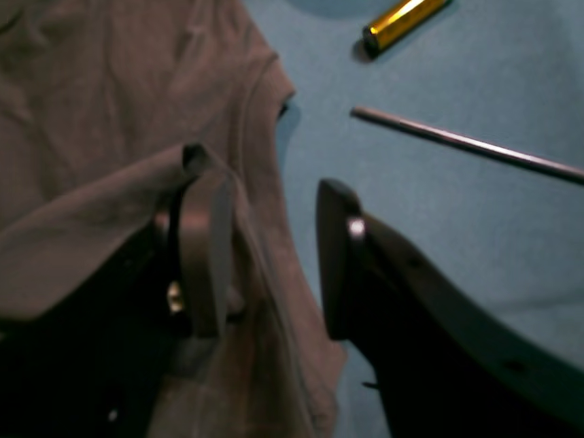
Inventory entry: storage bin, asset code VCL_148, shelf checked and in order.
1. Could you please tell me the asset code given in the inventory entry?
VCL_148
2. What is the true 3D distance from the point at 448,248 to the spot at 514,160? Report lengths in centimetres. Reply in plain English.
I'd say 5.3cm.
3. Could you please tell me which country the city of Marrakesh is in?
Marrakesh is in Morocco.
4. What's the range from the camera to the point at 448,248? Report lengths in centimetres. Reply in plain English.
18.4cm or so.
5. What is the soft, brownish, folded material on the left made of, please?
Fabric
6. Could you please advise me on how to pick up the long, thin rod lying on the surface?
Grip it gently near its middle, with the jaws closing across its narrow width, so that it stays balanced.
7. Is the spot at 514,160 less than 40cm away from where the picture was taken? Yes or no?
Yes
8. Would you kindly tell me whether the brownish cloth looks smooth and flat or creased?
It looks creased, with folds and raised edges.
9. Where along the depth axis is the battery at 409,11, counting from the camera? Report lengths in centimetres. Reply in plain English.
The battery at 409,11 sits about 18.6cm away.
